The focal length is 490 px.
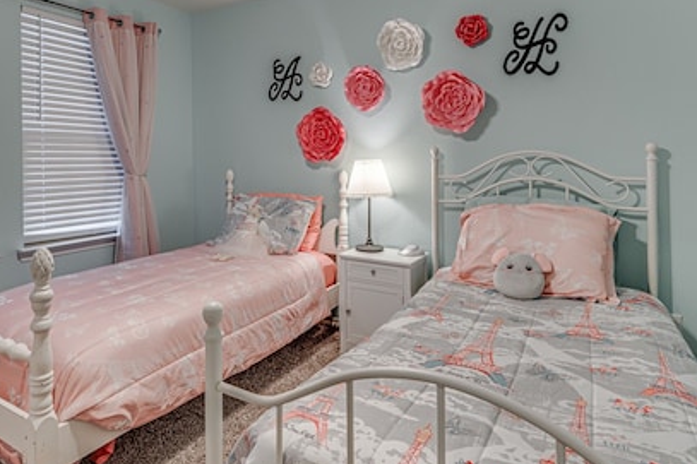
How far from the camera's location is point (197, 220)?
13.9 ft

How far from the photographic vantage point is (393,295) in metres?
3.01

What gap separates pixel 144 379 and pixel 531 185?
2.27m

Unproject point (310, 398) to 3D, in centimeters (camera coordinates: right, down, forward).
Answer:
(-11, 47, 141)

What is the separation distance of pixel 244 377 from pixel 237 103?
86.4 inches

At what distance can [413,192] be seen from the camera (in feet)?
10.8

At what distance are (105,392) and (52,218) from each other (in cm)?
194

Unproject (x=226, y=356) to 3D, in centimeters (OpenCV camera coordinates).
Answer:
(-61, 61, 240)

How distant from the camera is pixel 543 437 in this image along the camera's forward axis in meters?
1.27

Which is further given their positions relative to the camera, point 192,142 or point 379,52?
point 192,142

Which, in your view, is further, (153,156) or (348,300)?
(153,156)

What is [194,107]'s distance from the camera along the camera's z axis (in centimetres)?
412

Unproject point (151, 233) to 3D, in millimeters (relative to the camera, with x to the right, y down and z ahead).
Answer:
(-1526, 13, 3607)

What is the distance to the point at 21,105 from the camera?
2.83 m

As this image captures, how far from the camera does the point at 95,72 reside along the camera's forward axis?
323 centimetres

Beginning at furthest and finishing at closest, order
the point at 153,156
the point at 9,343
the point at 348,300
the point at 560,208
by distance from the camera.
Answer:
the point at 153,156 → the point at 348,300 → the point at 560,208 → the point at 9,343

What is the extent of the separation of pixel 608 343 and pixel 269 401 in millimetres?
1332

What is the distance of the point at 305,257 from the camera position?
330 centimetres

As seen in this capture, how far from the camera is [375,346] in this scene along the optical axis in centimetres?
179

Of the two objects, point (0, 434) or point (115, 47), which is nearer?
point (0, 434)

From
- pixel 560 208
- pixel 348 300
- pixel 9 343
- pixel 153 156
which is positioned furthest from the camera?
pixel 153 156

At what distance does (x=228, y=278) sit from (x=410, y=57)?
1824mm

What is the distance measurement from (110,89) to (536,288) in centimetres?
297
